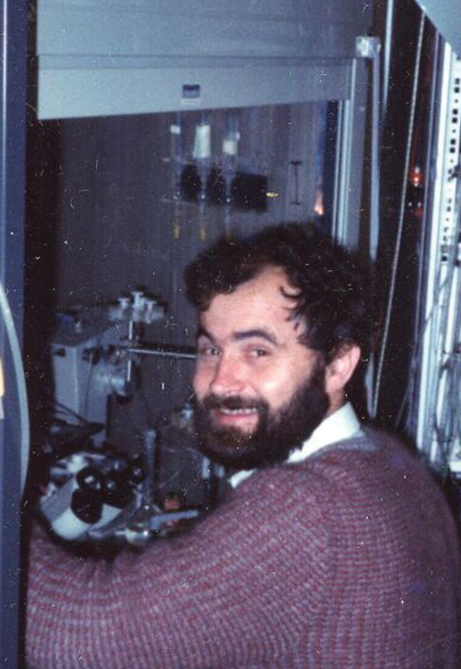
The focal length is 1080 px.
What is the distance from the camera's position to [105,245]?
239 centimetres

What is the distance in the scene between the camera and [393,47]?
7.71 feet

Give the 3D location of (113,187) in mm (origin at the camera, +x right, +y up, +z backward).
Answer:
(-254, 319, -2399)

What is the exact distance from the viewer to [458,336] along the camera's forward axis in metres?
2.25

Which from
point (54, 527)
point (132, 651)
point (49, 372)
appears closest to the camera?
point (132, 651)

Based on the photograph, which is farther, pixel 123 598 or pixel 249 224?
pixel 249 224

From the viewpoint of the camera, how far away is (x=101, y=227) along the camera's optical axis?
2398 mm

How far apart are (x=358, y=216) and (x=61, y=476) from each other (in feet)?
2.98

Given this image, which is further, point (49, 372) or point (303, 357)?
point (49, 372)

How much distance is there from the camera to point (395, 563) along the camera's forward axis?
1.43 m

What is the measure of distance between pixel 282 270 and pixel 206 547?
0.51 m

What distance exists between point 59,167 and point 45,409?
0.62m

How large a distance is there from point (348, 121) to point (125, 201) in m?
0.52

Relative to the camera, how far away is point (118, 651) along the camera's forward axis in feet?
4.19

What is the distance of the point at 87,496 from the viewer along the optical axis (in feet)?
5.27

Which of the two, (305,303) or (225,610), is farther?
(305,303)

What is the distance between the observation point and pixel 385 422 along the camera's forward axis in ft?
8.06

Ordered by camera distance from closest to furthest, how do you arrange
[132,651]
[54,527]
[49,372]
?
[132,651], [54,527], [49,372]

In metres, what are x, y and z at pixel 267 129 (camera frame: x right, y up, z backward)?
(0.08, 0.43, -2.32)

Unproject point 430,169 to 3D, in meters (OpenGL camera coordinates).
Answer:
(0.41, 0.34, -2.21)

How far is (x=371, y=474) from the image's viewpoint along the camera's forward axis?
1.49 meters

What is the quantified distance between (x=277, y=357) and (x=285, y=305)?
80mm

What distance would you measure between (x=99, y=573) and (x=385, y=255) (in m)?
1.29
